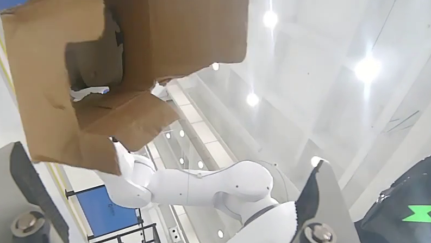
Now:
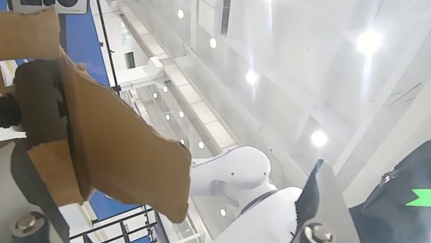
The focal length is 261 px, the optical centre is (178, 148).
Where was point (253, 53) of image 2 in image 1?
[255, 76]
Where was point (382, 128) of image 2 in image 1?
[381, 153]
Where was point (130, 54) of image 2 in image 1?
hidden
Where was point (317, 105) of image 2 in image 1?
[316, 129]
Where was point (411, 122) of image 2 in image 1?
[410, 148]
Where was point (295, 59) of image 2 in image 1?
[295, 83]
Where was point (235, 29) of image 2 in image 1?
hidden
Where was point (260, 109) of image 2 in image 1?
[260, 130]
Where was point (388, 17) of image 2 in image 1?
[386, 46]
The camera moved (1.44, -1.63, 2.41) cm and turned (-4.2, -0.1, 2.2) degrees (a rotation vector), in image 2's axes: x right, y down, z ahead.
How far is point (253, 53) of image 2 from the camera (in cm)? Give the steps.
In image 1: (255, 76)
Lens distortion: small
With the camera's turn undone = (255, 76) rotated by (4.2, 0.1, -2.2) degrees = (254, 52)
Shift in x = 254 - 253 = 1 px, too small to triangulate
Depth ≈ 513.6 cm
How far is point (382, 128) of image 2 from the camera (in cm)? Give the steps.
In image 1: (381, 153)
Lens distortion: too large to triangulate
Depth ≈ 374.5 cm
